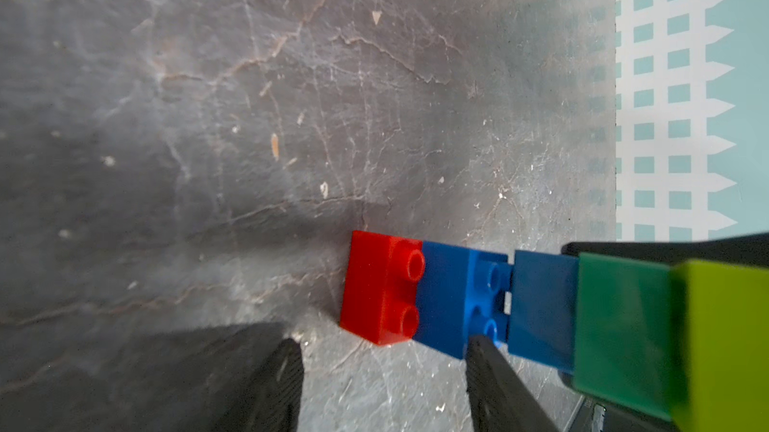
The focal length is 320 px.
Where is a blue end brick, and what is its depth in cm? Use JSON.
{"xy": [465, 283], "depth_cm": 9.9}
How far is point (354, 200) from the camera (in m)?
0.117
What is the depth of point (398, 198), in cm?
13.5
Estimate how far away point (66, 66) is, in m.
0.062
